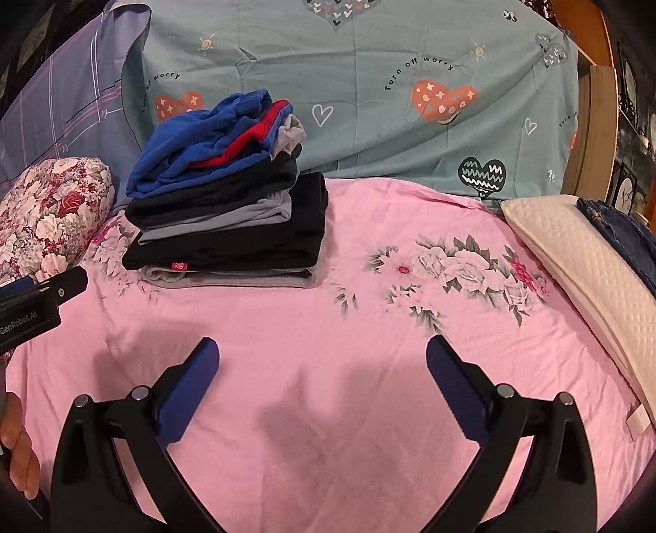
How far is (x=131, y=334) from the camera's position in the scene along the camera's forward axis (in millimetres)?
246

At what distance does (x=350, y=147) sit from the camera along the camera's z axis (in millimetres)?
472

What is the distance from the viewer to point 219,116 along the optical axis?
0.691ft

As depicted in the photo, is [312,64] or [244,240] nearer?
[244,240]

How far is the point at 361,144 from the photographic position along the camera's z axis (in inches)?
18.43

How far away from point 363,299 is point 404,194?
0.29m

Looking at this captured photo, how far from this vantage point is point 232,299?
304 mm

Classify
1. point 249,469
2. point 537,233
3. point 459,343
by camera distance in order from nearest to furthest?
point 249,469 < point 459,343 < point 537,233

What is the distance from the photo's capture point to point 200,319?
276 millimetres

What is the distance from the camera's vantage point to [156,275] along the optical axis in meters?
0.30

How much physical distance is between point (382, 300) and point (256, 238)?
16.9 cm

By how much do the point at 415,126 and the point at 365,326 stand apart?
415mm

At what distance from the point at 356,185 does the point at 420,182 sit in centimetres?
15.8

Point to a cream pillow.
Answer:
(574, 262)

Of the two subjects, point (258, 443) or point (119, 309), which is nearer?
point (258, 443)

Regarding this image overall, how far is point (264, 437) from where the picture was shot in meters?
0.18

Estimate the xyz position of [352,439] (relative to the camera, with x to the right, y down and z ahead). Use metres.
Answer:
(0.023, 0.147, 0.179)

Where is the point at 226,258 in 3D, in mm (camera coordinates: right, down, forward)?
(-111, -11, 271)
